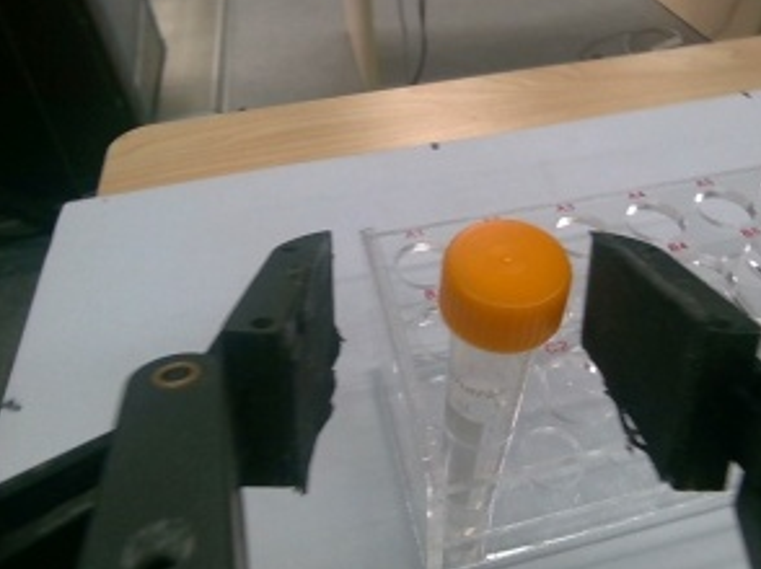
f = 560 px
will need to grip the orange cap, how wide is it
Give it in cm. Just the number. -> 1.9
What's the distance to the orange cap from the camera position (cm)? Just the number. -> 8.6
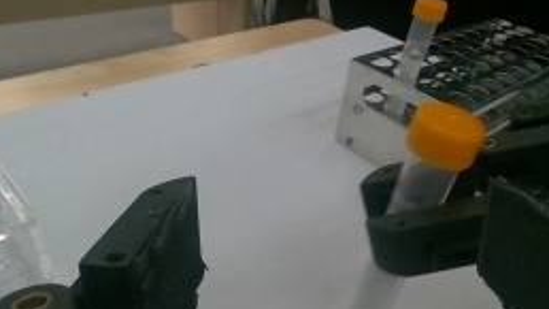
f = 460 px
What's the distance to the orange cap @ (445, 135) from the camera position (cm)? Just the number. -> 13.0
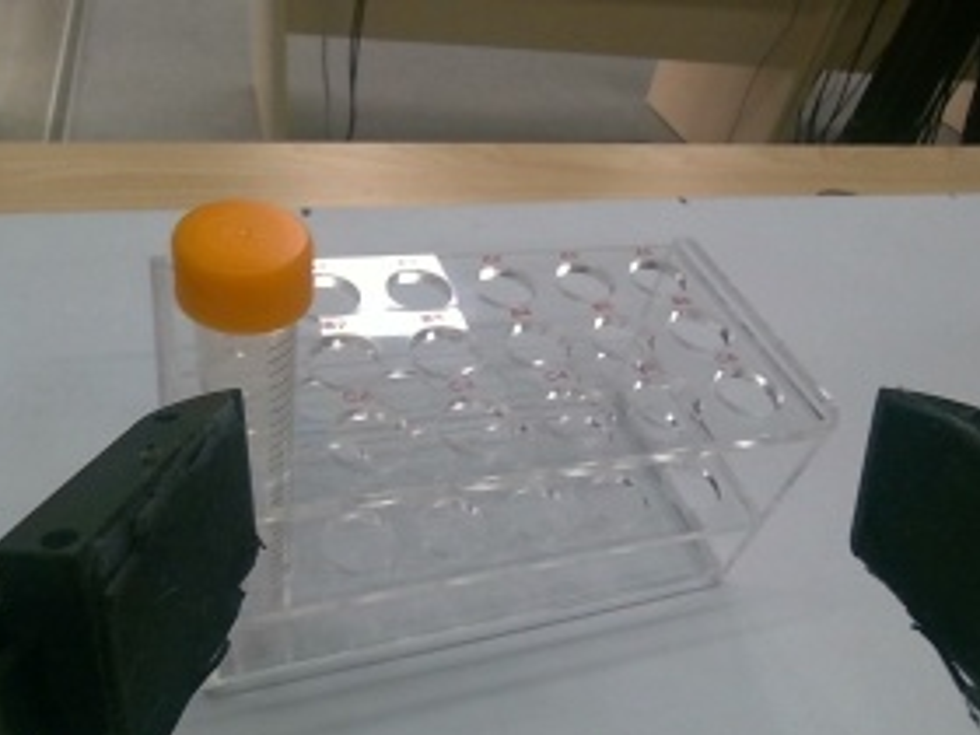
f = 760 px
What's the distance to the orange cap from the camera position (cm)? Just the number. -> 11.2
